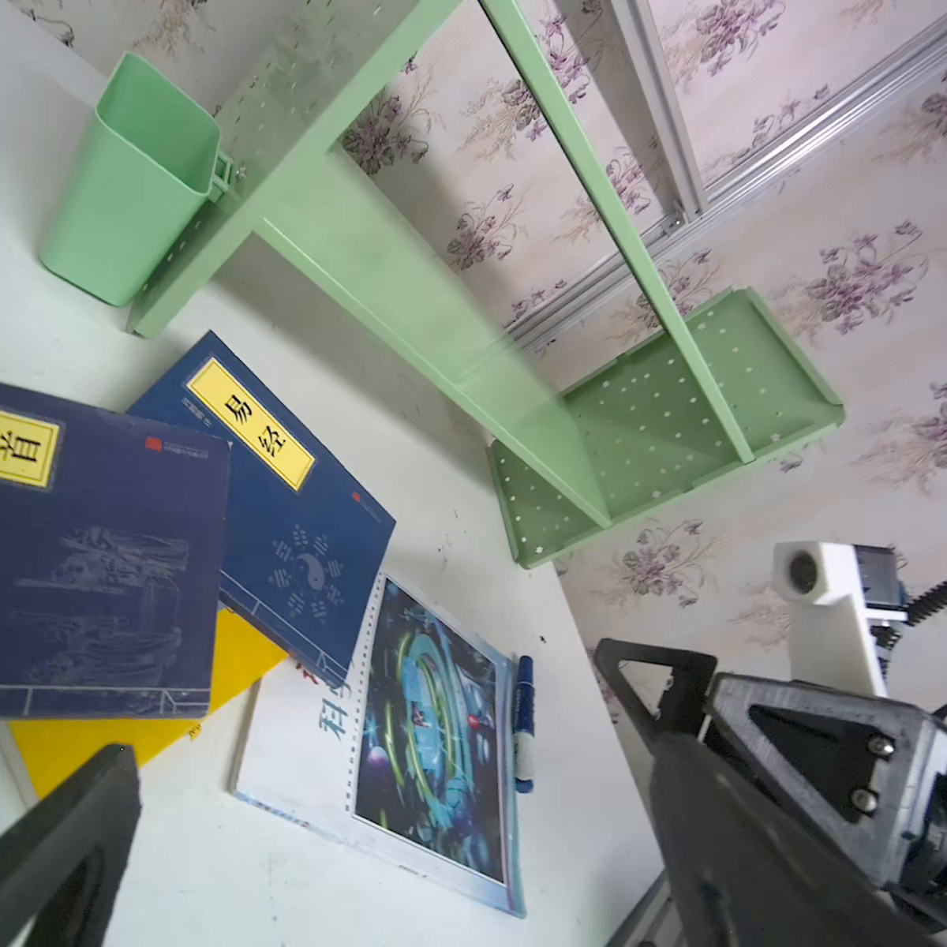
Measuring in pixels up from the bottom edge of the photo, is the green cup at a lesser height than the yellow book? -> No.
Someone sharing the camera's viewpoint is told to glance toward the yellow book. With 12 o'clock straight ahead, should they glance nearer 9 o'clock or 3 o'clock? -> 9 o'clock.
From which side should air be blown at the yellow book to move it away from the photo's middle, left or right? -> Right.
